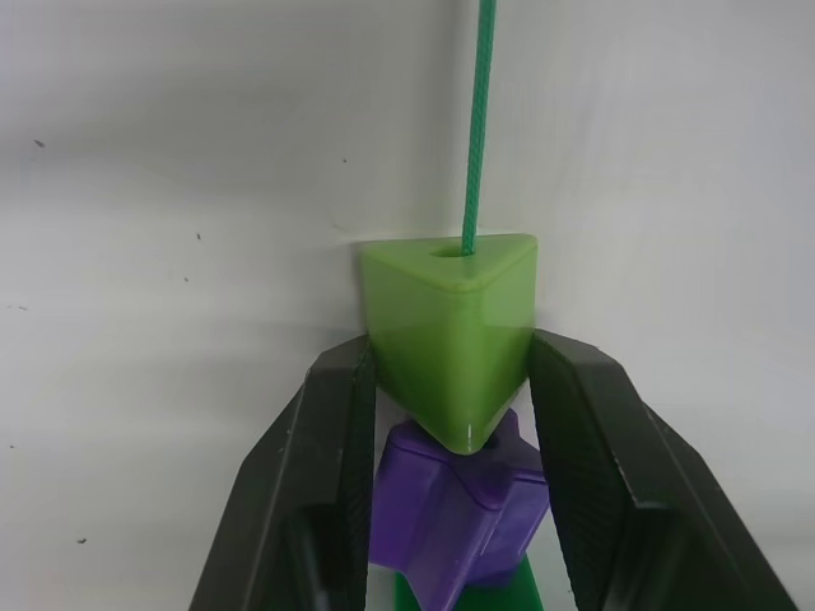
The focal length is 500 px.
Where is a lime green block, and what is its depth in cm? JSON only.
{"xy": [451, 317], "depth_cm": 7.6}
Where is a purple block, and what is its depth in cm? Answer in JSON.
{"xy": [456, 518], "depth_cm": 9.2}
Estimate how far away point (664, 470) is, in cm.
6.2
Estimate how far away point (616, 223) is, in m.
0.10
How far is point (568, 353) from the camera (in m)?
0.08
